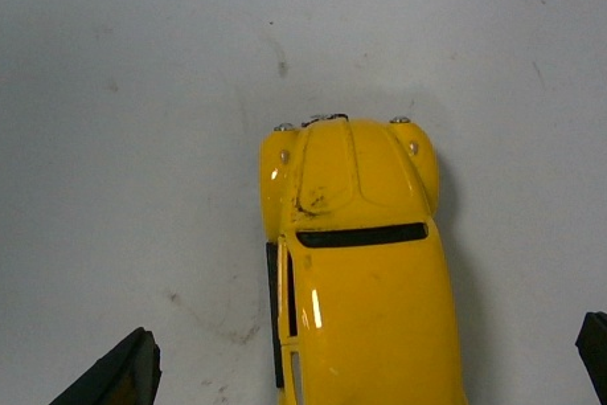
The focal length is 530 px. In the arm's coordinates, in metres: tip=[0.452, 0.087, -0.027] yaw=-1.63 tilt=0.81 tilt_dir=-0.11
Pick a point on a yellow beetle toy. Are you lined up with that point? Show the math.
Yellow beetle toy: at (363, 328)
Where the gripper would land, going straight down: (337, 335)
Gap right in the picture: about 0.006 m
Gap up in the picture: about 0.001 m
Picture right, in the arm's axes = (cos(yaw), sin(yaw)) = (cos(-1.63), sin(-1.63)) = (-0.059, -0.998)
Picture up, in the arm's axes = (-sin(yaw), cos(yaw)) = (0.998, -0.059)
Move = gap right * picture right + gap up * picture up = 0.006 * (-0.059, -0.998) + 0.001 * (0.998, -0.059) = (0.001, -0.006) m
Target = tip + move = (0.452, 0.087) + (0.001, -0.006) = (0.453, 0.081) m
Distance to move = sqrt(0.001^2 + (-0.006)^2) = 0.006 m
Lined up (within 0.02 m)? 0.006 < 0.02, so yes
